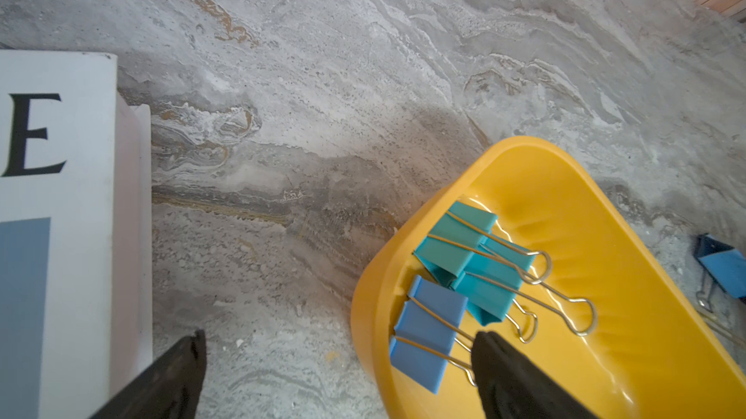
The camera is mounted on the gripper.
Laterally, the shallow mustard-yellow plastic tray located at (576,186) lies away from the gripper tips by 13 centimeters to the right.
